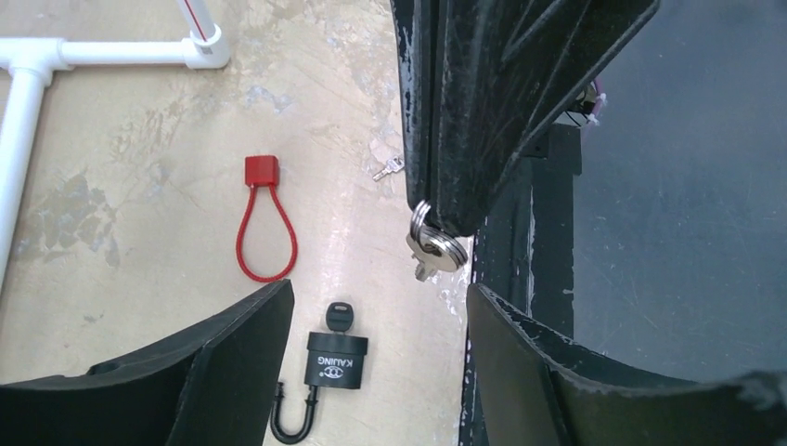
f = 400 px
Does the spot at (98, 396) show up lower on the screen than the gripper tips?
Yes.
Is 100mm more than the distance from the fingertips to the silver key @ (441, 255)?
Yes.
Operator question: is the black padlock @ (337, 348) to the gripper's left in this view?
Yes.
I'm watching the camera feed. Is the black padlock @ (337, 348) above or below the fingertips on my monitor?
Below.
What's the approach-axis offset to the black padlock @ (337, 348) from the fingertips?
80mm.
